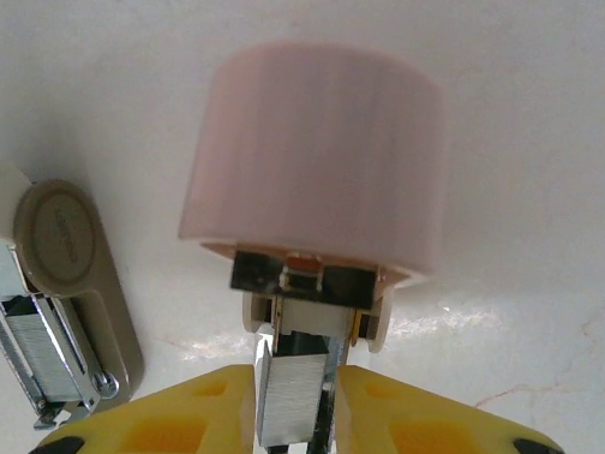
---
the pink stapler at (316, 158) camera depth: 2.7 in
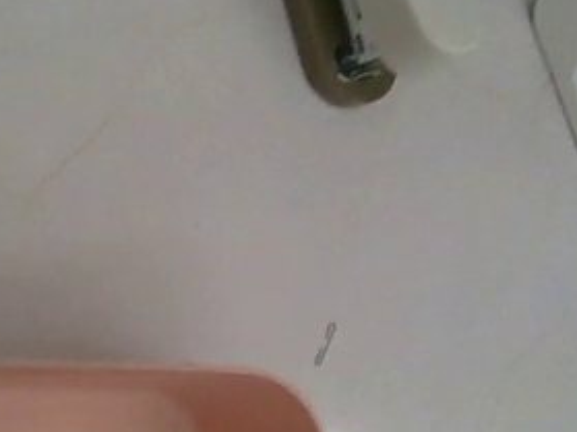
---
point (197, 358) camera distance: 7.6 in
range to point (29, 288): 6.8 in
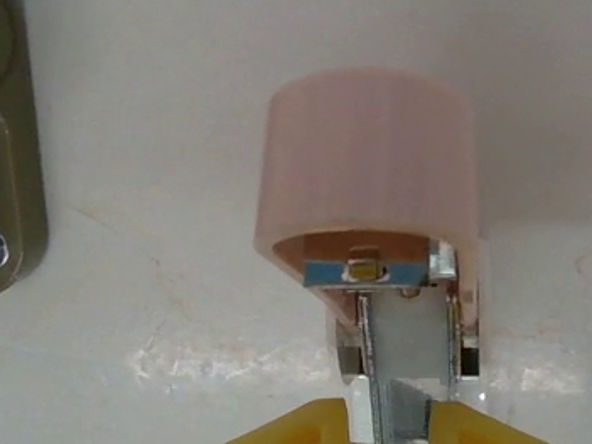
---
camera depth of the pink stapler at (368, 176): 2.4 in
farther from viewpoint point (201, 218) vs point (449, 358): point (201, 218)
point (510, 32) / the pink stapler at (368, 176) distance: 2.6 in
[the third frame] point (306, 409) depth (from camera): 3.5 in
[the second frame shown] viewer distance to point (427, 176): 9.5 in
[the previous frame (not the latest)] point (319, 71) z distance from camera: 8.5 in
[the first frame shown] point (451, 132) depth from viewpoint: 3.8 in
